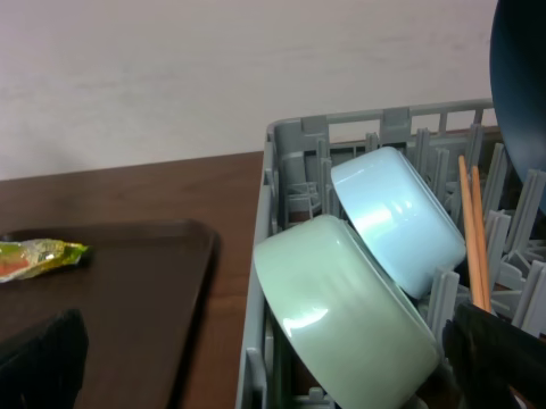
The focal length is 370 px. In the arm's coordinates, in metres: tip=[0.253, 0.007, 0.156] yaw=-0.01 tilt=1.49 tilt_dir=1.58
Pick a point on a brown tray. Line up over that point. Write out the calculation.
Brown tray: pixel (135, 290)
Spot straight below the gripper: below the image
Gap right in the image ≈ -0.148 m
Gap up in the image ≈ 0.205 m
Image right, in the arm's axes = (cos(yaw), sin(yaw)) = (cos(-0.01), sin(-0.01)) = (1.000, -0.010)
Image up, in the arm's axes = (-sin(yaw), cos(yaw)) = (0.010, 1.000)
Move = gap right * image right + gap up * image up = -0.148 * (1.000, -0.010) + 0.205 * (0.010, 1.000) = (-0.146, 0.206) m
New position = tip + move = (0.253, 0.007) + (-0.146, 0.206) = (0.107, 0.213) m
Distance to move = sqrt((-0.146)^2 + 0.206^2) = 0.252 m
Lined up before the move (within 0.02 m)? 0.252 >= 0.02, so no
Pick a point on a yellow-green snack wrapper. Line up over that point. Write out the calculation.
Yellow-green snack wrapper: pixel (2, 261)
Spot straight below the gripper: below the image
Gap right in the image ≈ -0.311 m
Gap up in the image ≈ 0.252 m
Image right, in the arm's axes = (cos(yaw), sin(yaw)) = (cos(-0.01), sin(-0.01)) = (1.000, -0.010)
Image up, in the arm's axes = (-sin(yaw), cos(yaw)) = (0.010, 1.000)
Move = gap right * image right + gap up * image up = -0.311 * (1.000, -0.010) + 0.252 * (0.010, 1.000) = (-0.308, 0.255) m
New position = tip + move = (0.253, 0.007) + (-0.308, 0.255) = (-0.055, 0.262) m
Distance to move = sqrt((-0.308)^2 + 0.255^2) = 0.400 m
Lined up before the move (within 0.02 m)? 0.400 >= 0.02, so no
